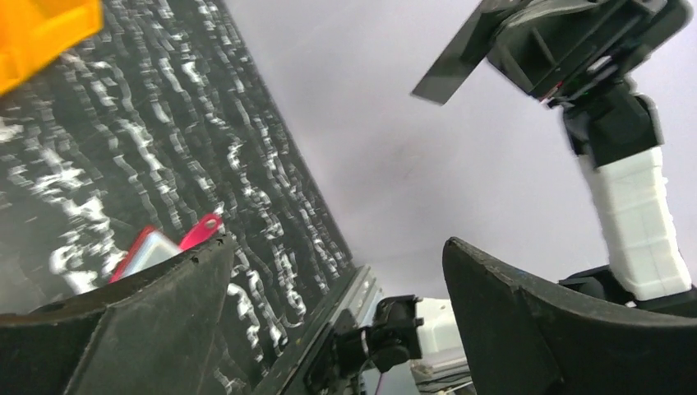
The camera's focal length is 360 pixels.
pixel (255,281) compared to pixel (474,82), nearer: pixel (255,281)
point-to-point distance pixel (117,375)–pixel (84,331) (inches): 0.6
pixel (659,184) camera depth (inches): 13.7
